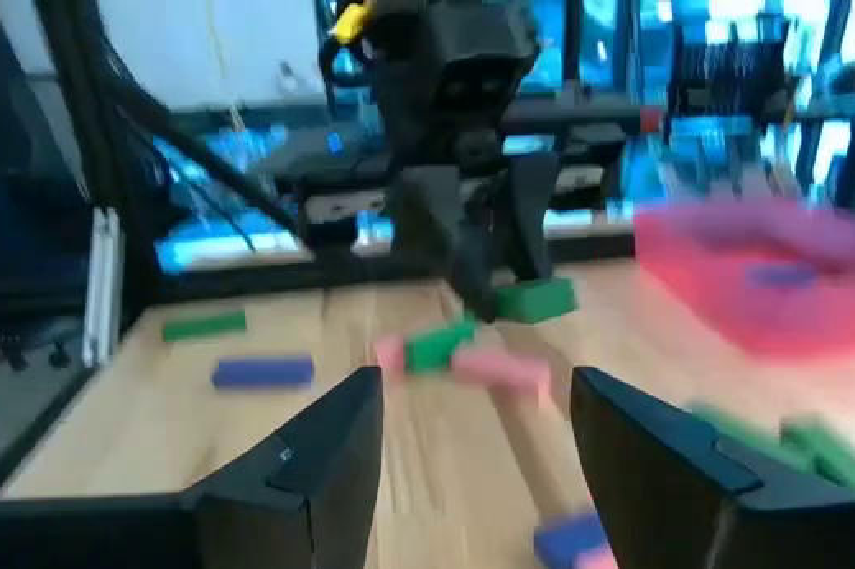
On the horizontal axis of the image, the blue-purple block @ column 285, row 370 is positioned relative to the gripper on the left.
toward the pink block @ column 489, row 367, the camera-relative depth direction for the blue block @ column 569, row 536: farther
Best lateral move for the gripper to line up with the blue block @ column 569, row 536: right.
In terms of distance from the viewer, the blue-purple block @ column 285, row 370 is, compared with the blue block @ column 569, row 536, farther.
